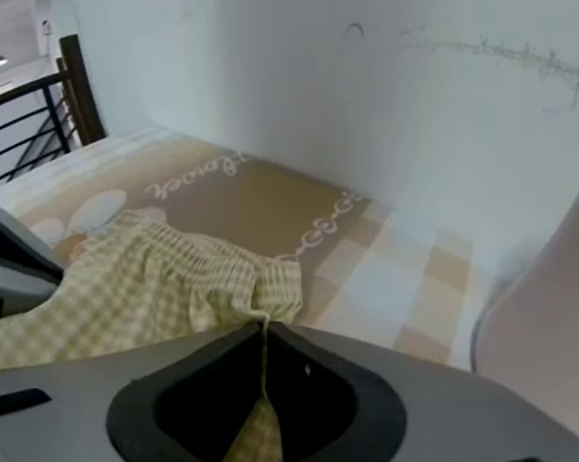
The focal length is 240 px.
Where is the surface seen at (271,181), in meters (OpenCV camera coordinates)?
(-0.018, -0.049, 0.237)

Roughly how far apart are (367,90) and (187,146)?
26.4 cm

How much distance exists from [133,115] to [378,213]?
63.5cm

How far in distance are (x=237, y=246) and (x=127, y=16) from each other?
53.6cm

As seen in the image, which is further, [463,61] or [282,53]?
[282,53]

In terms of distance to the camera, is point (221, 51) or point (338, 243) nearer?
point (338, 243)

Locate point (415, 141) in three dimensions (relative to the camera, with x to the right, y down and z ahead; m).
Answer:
(0.095, -0.065, 0.165)

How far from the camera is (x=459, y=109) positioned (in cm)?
13.4

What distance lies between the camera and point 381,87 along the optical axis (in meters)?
0.158

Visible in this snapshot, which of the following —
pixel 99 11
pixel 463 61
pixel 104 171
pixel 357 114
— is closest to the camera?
pixel 463 61

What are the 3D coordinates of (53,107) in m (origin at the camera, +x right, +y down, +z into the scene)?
(-1.910, -0.977, 1.278)

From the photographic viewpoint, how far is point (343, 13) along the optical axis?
0.140 metres

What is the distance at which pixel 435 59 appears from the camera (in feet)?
0.410

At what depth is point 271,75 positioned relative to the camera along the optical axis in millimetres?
210

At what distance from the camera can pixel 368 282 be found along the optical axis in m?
0.147

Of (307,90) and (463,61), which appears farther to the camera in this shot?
(307,90)

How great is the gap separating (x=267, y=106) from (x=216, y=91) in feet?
0.304

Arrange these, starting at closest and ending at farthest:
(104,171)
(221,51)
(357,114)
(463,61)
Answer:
1. (463,61)
2. (357,114)
3. (221,51)
4. (104,171)

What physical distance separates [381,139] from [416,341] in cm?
14.5

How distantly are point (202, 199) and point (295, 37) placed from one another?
0.170 meters

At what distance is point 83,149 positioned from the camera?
0.363 meters

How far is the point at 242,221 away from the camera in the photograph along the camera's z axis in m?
0.192

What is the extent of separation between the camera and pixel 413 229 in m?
0.181
